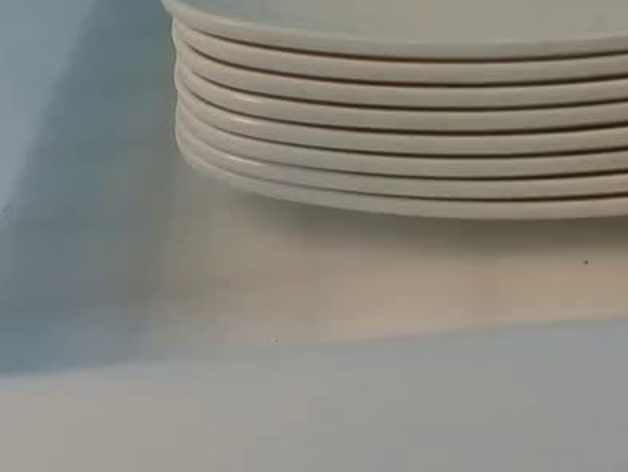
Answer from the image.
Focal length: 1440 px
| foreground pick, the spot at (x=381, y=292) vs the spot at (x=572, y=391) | The spot at (x=572, y=391). |
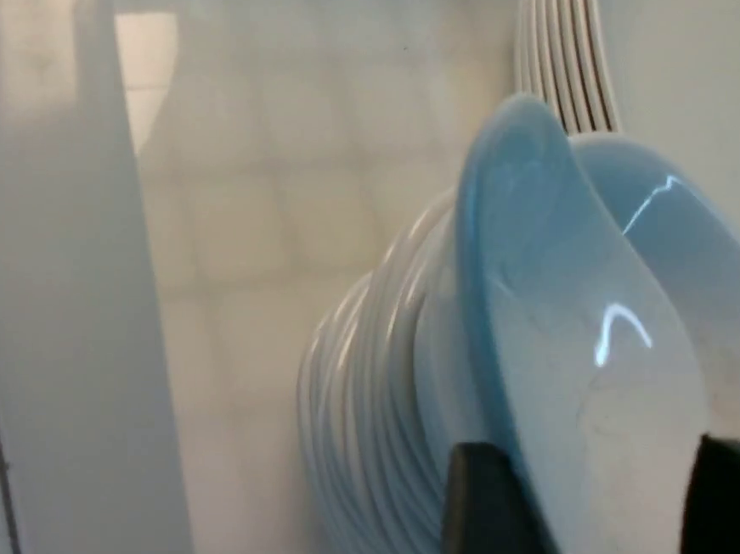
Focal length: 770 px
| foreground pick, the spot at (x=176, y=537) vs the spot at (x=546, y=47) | The spot at (x=176, y=537). |
